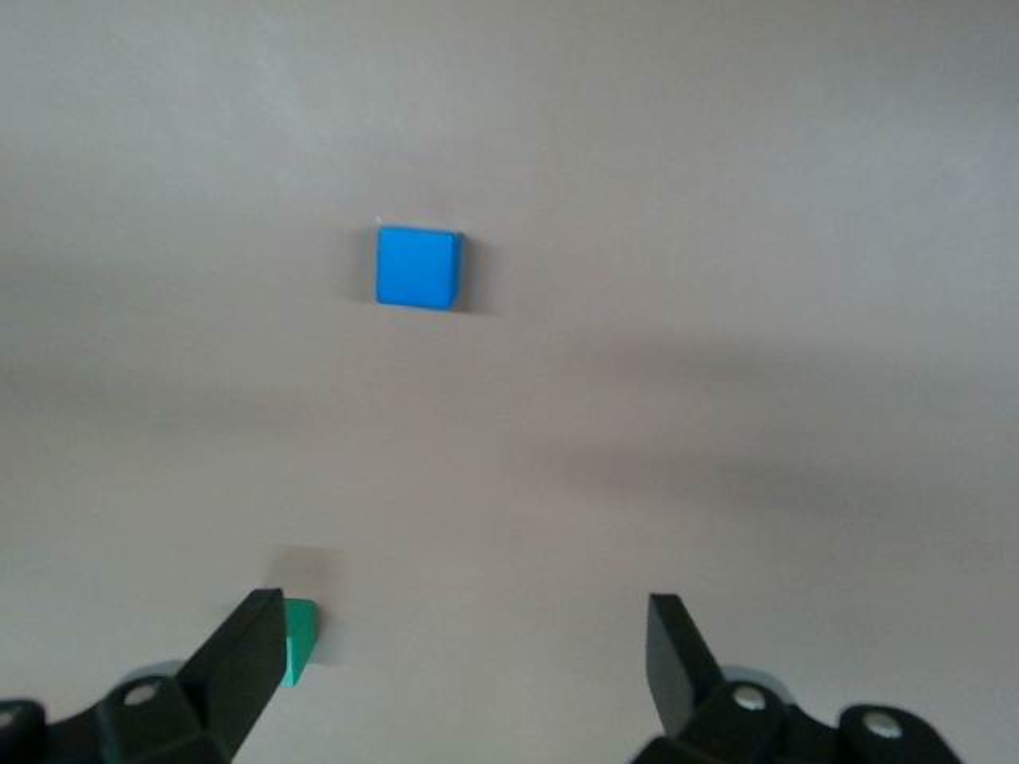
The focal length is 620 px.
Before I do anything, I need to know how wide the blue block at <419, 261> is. Looks like 0.054 meters.
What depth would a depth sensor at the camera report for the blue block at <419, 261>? Roughly 0.410 meters from the viewpoint.
